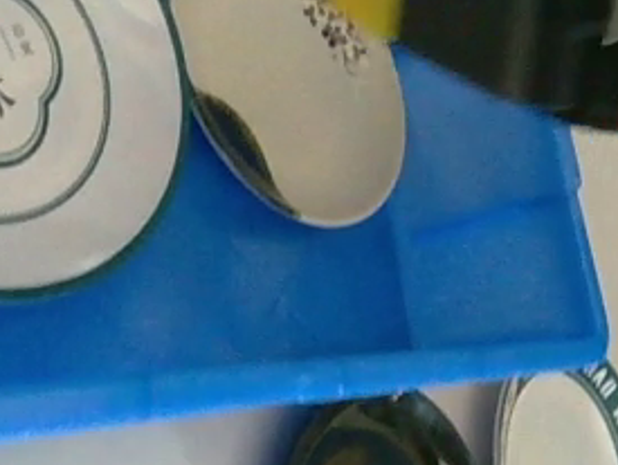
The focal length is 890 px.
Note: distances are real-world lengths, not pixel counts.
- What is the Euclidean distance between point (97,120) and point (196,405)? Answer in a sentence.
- That's roughly 136mm.
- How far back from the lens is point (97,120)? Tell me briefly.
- Around 317mm.
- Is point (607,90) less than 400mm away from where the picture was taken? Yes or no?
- Yes.
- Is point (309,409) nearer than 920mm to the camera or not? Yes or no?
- Yes.
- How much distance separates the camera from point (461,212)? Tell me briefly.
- Around 437mm.
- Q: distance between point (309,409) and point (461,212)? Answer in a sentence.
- I get 123mm.
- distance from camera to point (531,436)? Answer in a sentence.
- Its depth is about 510mm.
